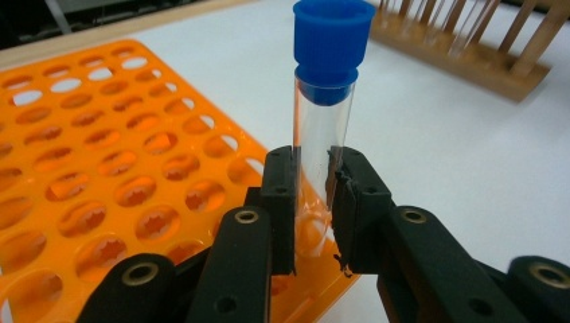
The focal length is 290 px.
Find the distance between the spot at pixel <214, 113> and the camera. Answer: about 17.1 cm
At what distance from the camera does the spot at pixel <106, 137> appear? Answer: about 15.6 cm
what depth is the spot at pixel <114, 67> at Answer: about 20.4 cm
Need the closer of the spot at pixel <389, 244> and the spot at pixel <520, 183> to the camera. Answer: the spot at pixel <389, 244>
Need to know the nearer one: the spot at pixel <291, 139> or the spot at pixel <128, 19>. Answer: the spot at pixel <291, 139>
